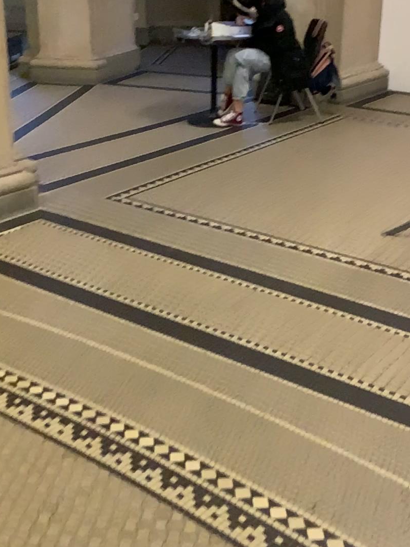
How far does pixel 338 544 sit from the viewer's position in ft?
7.10

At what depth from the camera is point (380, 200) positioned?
4699 mm

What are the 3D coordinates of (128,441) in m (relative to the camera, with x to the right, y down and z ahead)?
(-0.23, 0.51, 2.58)

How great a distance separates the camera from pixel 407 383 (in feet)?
9.48

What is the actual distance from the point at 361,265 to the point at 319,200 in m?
0.93

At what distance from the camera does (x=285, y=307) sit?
345 cm

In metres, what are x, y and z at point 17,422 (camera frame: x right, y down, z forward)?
(-0.59, 0.47, 2.68)

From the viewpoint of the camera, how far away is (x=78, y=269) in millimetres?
3789

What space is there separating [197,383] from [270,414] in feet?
1.00

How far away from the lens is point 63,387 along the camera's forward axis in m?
2.87

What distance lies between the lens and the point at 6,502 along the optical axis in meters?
2.33

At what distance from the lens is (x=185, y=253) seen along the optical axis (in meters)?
3.97

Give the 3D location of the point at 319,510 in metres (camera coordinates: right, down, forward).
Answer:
(0.31, 0.64, 2.29)

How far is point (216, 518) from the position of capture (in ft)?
7.42
